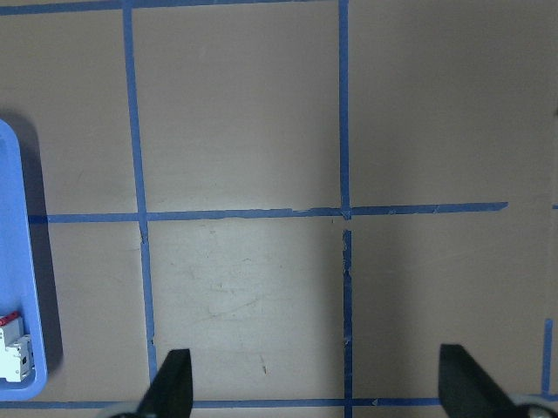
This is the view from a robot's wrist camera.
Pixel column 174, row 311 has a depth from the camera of 48.8 centimeters.
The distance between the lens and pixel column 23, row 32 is 44.3 centimeters.
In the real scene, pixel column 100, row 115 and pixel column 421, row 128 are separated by 35.8 centimeters, point to point.
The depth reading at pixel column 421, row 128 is 45.4 centimeters.
